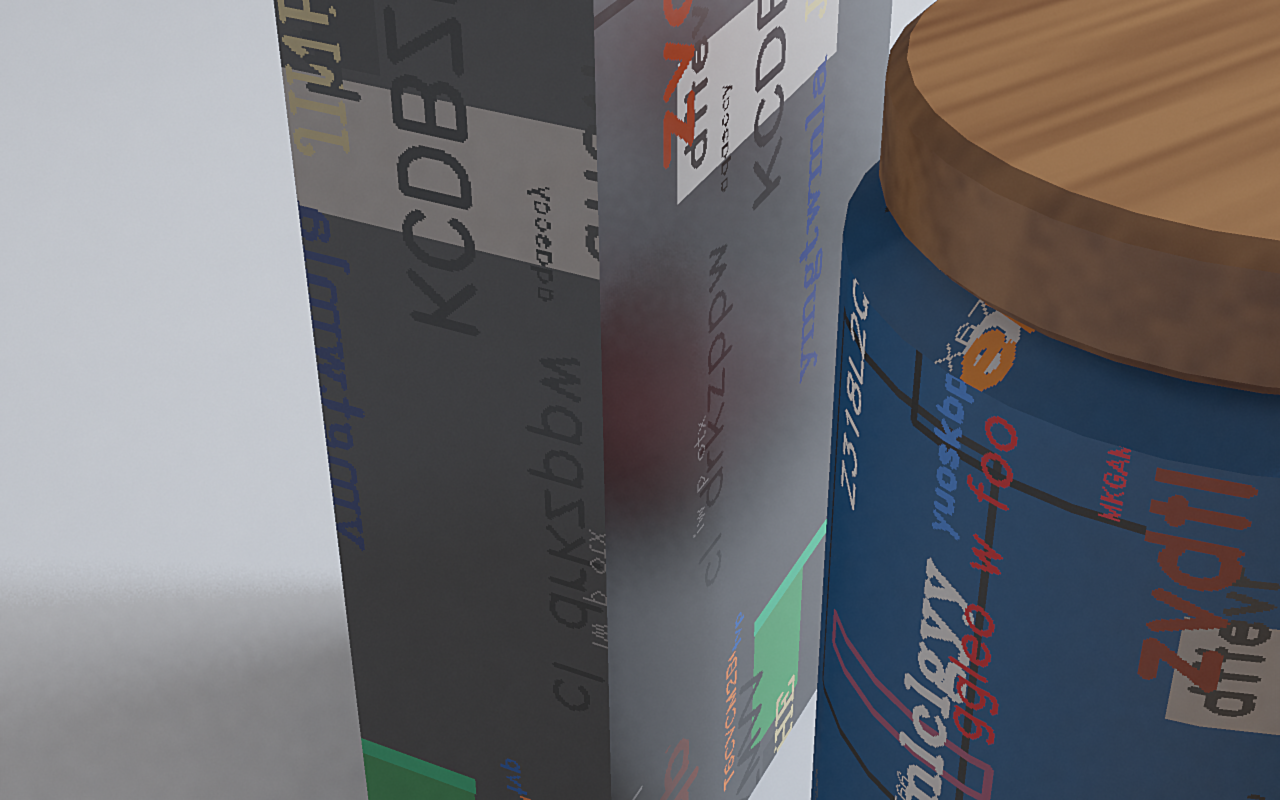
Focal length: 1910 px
How far is the spot at pixel x=759, y=598 from me, looking through this camera? Report lengths in cm.
roughly 29.2 centimeters
How far is the spot at pixel x=432, y=285 from me, looking through this camera? Report lengths in cm.
roughly 22.2 centimeters
How far is the spot at pixel x=866, y=429 from me, looking through this camera? Report lengths in cm.
roughly 19.7 centimeters
How far is the spot at pixel x=860, y=101 from me, looking through this camera? Report lengths in cm.
roughly 27.8 centimeters
How far is the spot at pixel x=584, y=793 from me, looking through this camera? Report lengths in cm.
roughly 25.6 centimeters
How far is the spot at pixel x=617, y=366 from me, looking through this camera? Report lengths in cm.
roughly 22.1 centimeters
